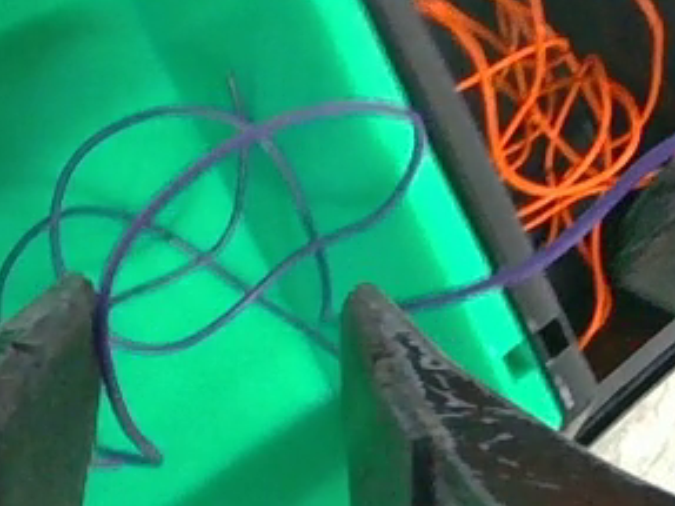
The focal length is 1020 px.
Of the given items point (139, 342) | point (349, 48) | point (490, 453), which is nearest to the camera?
point (490, 453)

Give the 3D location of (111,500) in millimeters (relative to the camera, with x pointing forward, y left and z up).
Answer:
(249, 55, -60)

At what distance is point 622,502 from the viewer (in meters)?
0.073

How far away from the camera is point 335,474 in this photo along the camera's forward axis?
0.275 metres

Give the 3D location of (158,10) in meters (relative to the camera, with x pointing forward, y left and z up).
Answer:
(0.244, 0.044, 0.060)

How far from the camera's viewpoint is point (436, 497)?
7.7 cm

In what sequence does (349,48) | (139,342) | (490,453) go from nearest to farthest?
(490,453)
(349,48)
(139,342)

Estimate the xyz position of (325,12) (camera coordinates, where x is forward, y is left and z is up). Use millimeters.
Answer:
(195, 3, 47)

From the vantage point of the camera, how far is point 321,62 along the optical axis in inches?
7.99

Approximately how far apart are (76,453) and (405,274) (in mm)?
106

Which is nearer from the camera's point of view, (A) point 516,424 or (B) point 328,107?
(A) point 516,424

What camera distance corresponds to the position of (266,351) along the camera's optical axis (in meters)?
0.270

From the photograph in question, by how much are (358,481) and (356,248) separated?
11.4 cm

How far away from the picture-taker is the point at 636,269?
0.123 metres

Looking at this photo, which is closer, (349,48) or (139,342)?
(349,48)

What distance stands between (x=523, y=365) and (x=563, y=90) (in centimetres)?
12.6

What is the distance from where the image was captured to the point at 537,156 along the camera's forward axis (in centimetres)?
31.4

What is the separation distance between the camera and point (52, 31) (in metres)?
0.242

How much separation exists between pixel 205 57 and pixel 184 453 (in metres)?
0.099

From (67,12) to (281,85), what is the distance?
62mm

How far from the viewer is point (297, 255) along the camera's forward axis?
9.94 inches

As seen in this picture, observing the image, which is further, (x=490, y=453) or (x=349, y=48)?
(x=349, y=48)

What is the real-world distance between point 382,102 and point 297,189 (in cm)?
4.4
